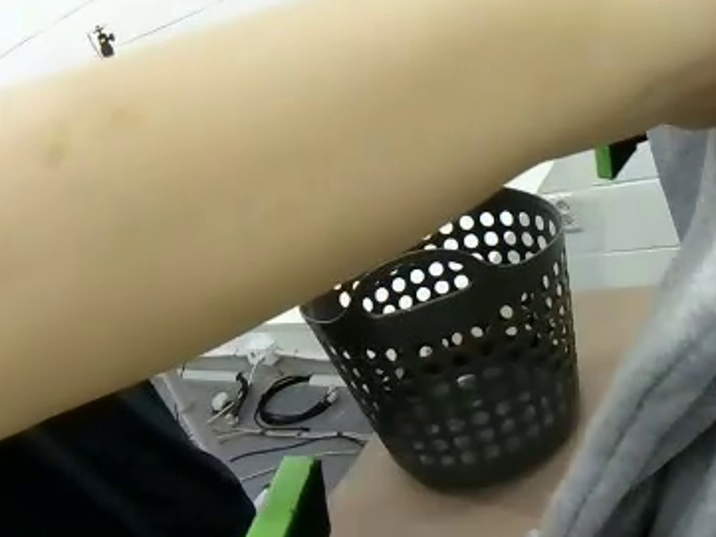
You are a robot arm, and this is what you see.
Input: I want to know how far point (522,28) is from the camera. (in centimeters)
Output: 13.6
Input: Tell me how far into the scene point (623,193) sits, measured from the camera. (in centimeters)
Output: 174.2
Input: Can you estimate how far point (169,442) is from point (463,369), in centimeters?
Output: 24.7
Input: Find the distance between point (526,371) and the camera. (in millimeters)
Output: 558
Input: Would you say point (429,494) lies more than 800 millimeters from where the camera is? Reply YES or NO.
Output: NO
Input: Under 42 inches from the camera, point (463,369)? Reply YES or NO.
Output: YES
